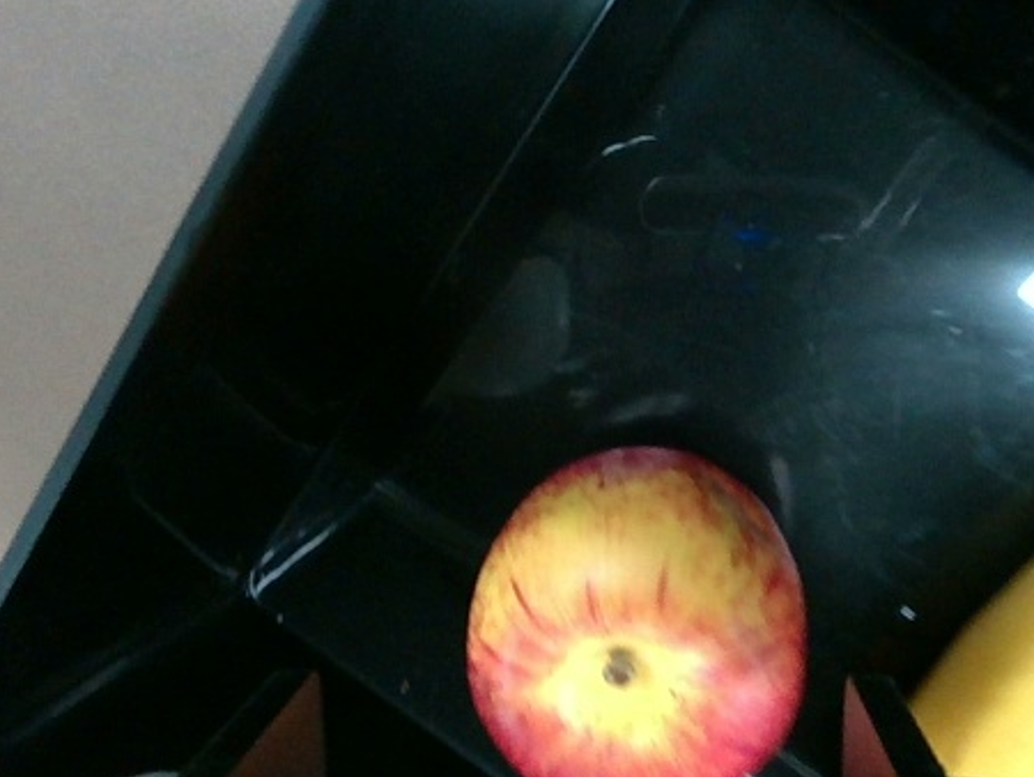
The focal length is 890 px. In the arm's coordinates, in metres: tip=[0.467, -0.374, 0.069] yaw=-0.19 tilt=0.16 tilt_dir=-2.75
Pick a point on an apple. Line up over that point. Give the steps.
Apple: at (639, 603)
Spot straight below the gripper: (588, 719)
Offset right in the picture: about 0.011 m
Offset up in the picture: about 0.024 m
Picture right, in the arm's axes = (cos(yaw), sin(yaw)) = (cos(-0.19), sin(-0.19)) = (0.982, -0.189)
Picture up, in the arm's axes = (-sin(yaw), cos(yaw)) = (0.189, 0.982)
Move = offset right * picture right + offset up * picture up = 0.011 * (0.982, -0.189) + 0.024 * (0.189, 0.982) = (0.015, 0.021) m
New position = tip + move = (0.467, -0.374) + (0.015, 0.021) = (0.482, -0.353) m
Distance to move = sqrt(0.015^2 + 0.021^2) = 0.026 m
Lined up before the move (within 0.02 m)? 0.026 >= 0.02, so no
